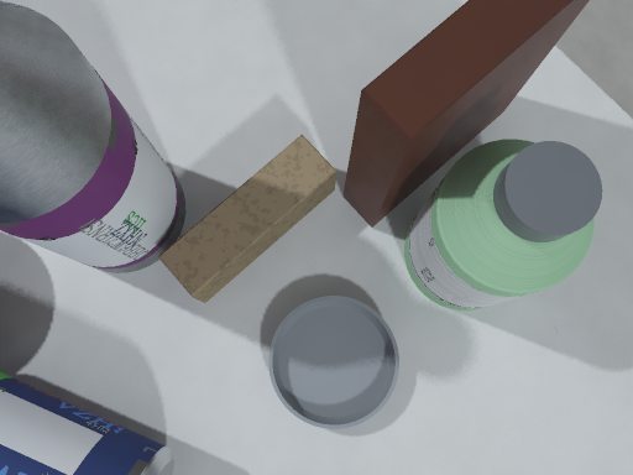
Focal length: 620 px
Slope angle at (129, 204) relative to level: 90°
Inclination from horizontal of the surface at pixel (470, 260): 56°
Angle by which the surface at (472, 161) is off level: 56°
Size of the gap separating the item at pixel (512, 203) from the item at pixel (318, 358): 2.4 cm
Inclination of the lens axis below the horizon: 79°
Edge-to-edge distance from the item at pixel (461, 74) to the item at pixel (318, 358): 3.8 cm
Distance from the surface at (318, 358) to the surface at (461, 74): 15.8 cm
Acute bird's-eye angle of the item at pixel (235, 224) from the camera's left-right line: 42°
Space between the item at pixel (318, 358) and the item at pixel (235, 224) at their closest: 3.2 cm
